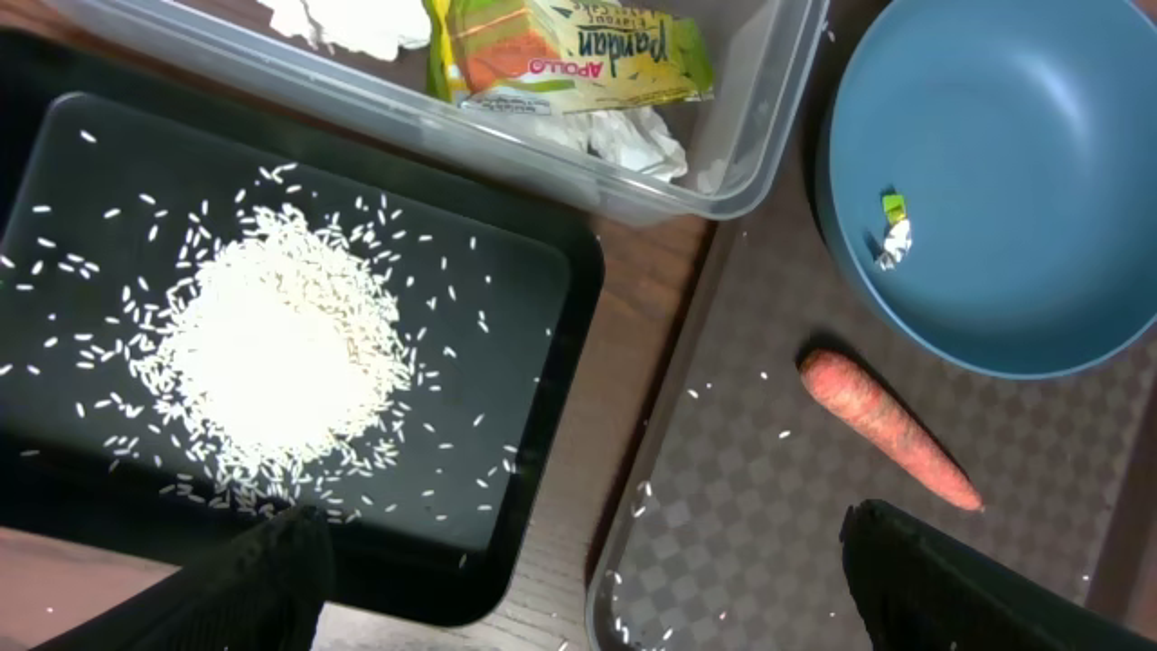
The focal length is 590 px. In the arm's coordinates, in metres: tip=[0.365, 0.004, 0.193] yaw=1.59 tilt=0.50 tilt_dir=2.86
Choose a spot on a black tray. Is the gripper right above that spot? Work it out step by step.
Black tray: pixel (183, 147)
Where the gripper would land: (517, 402)
Error right in the image: about -0.156 m
Error up in the image: about 0.119 m
Image right, in the arm's axes = (cos(yaw), sin(yaw)) = (cos(1.59), sin(1.59)) = (-0.019, 1.000)
Image up, in the arm's axes = (-sin(yaw), cos(yaw)) = (-1.000, -0.019)
Move = error right * image right + error up * image up = -0.156 * (-0.019, 1.000) + 0.119 * (-1.000, -0.019) = (-0.116, -0.158) m
Goal = tip + move = (0.365, 0.004) + (-0.116, -0.158) = (0.249, -0.154) m
Length of the move = sqrt((-0.116)^2 + (-0.158)^2) = 0.196 m
Lined up (within 0.02 m)? 0.196 >= 0.02, so no
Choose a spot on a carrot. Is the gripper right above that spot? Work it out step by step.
Carrot: pixel (841, 386)
Where the gripper would land: (517, 402)
Error right in the image: about 0.157 m
Error up in the image: about 0.010 m
Image right, in the arm's axes = (cos(yaw), sin(yaw)) = (cos(1.59), sin(1.59)) = (-0.019, 1.000)
Image up, in the arm's axes = (-sin(yaw), cos(yaw)) = (-1.000, -0.019)
Move = error right * image right + error up * image up = 0.157 * (-0.019, 1.000) + 0.010 * (-1.000, -0.019) = (-0.013, 0.157) m
Goal = tip + move = (0.365, 0.004) + (-0.013, 0.157) = (0.352, 0.161) m
Length of the move = sqrt((-0.013)^2 + 0.157^2) = 0.158 m
Lined up (within 0.02 m)? 0.158 >= 0.02, so no
